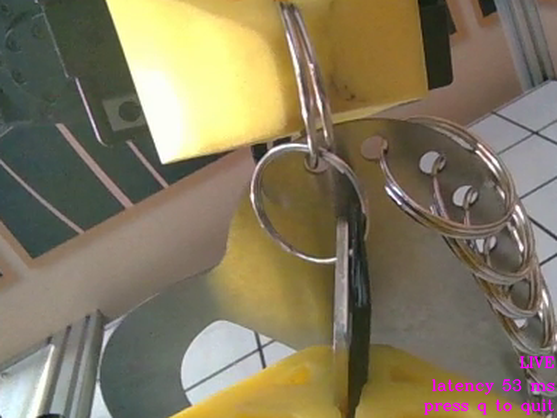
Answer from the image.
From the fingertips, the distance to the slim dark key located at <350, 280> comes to 0.022m.
